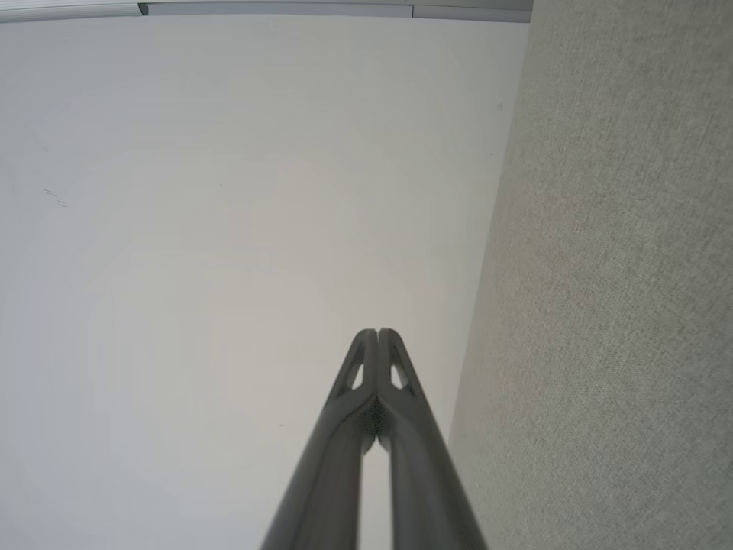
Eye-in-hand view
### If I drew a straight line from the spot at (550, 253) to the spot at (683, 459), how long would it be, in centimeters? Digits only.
14.0

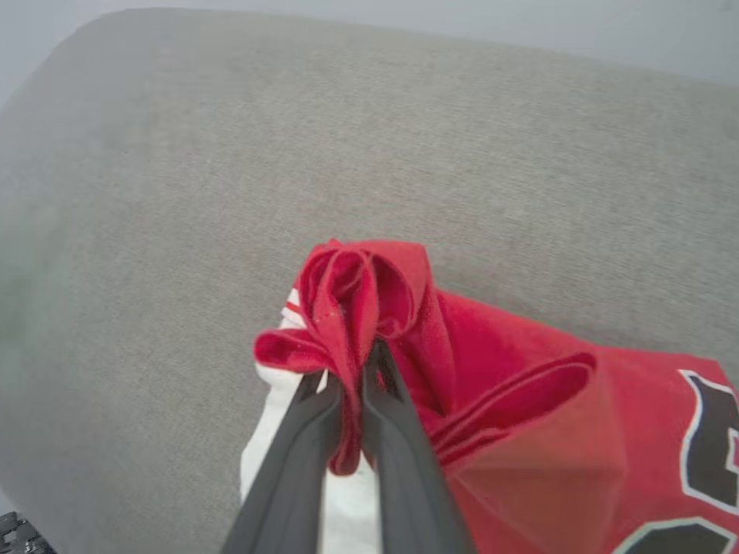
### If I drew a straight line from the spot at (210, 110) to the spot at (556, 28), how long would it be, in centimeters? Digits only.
36.3

